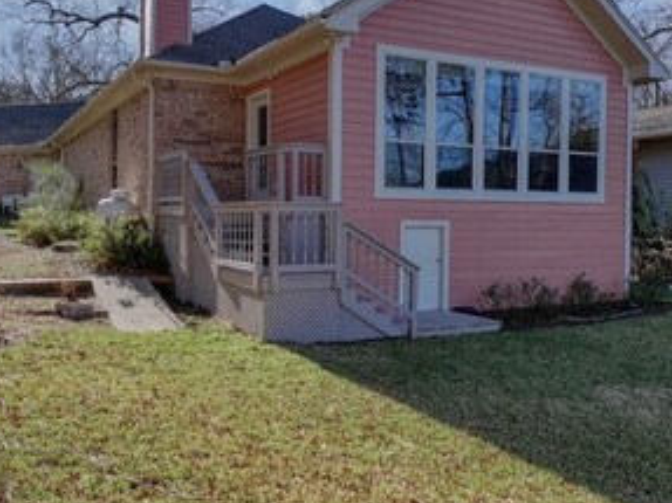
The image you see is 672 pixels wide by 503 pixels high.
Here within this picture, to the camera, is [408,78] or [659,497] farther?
[408,78]

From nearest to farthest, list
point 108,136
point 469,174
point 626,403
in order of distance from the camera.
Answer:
point 626,403 → point 469,174 → point 108,136

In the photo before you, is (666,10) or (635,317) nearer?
(635,317)

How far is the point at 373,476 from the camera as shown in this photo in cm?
369

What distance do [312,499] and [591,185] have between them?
830cm

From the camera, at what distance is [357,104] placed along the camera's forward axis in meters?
8.15

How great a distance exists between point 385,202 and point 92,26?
2405 cm

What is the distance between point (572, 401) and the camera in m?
5.52

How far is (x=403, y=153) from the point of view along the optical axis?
8.65 meters

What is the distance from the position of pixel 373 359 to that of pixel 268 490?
129 inches

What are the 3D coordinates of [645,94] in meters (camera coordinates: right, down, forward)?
(11.94, -6.27, 29.44)

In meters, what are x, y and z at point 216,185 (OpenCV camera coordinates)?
(-1.80, -0.98, 10.14)

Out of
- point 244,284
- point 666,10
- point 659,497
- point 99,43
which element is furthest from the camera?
point 99,43

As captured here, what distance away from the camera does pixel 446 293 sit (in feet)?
30.0

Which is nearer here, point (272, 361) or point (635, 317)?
point (272, 361)

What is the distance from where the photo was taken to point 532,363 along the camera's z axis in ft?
21.9

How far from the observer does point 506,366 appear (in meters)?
6.52

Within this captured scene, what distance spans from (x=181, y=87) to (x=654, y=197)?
1132cm

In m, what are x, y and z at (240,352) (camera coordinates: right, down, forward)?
(-0.89, 0.91, 6.27)

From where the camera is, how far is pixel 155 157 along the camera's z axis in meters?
9.62

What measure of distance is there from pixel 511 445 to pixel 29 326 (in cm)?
440

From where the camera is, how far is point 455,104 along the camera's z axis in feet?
29.7

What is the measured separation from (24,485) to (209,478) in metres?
0.86
